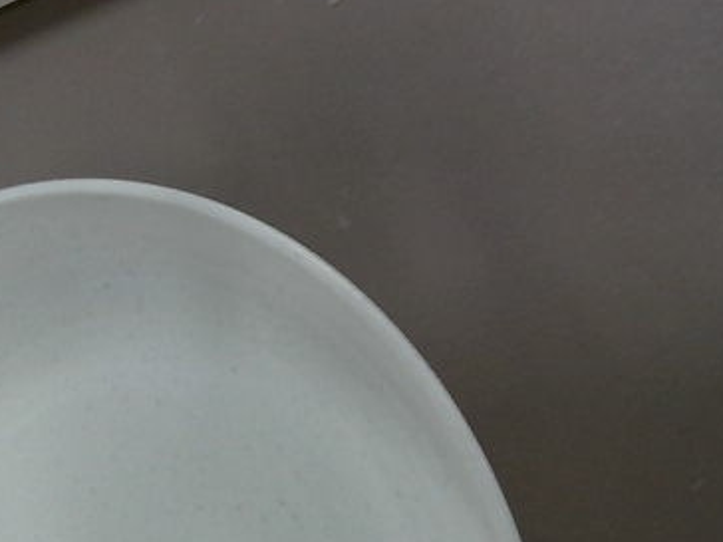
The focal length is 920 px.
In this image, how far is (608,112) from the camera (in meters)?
0.230

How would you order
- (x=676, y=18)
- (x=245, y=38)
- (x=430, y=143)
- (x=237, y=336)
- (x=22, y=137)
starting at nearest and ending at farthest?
(x=237, y=336) < (x=676, y=18) < (x=430, y=143) < (x=245, y=38) < (x=22, y=137)

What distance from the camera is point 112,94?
0.966ft

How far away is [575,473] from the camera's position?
0.220 meters

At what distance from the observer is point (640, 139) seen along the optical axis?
8.88 inches

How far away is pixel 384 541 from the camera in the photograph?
192 millimetres

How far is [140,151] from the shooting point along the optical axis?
0.287 metres

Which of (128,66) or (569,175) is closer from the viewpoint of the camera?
(569,175)

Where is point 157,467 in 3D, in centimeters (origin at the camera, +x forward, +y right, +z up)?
(20.9, -4.4, -4.3)

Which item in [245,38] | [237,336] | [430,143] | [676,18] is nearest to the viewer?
[237,336]

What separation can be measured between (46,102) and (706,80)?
20.4cm

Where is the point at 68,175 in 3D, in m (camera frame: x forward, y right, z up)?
(0.296, -0.090, 0.030)

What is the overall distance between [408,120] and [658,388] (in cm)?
9.8

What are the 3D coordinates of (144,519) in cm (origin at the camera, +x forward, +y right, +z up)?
(21.0, -4.7, -5.4)

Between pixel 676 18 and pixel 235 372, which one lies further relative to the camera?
pixel 676 18

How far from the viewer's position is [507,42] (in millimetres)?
244

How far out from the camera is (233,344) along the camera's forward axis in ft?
0.668

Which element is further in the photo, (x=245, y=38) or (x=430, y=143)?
(x=245, y=38)

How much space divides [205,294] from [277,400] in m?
0.028

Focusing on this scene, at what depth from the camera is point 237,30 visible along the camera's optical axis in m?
0.280

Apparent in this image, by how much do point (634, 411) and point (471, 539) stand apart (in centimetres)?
5.8

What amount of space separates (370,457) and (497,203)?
7.9 cm

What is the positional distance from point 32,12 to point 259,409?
0.595 ft
